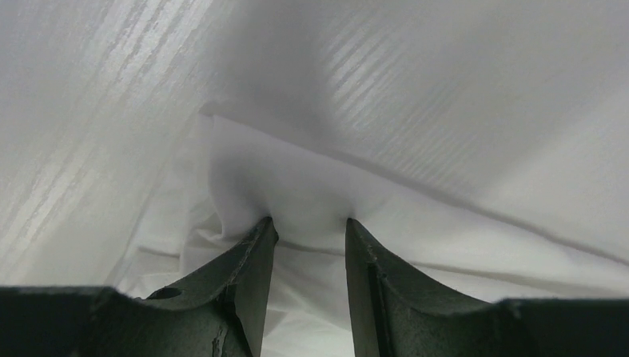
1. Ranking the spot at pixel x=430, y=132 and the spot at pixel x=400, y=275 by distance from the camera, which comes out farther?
spot at pixel x=430, y=132
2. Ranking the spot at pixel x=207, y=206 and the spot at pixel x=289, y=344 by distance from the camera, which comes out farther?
spot at pixel x=289, y=344
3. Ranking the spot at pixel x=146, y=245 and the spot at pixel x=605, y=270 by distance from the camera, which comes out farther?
spot at pixel x=605, y=270
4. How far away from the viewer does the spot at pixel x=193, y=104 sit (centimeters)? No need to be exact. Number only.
12
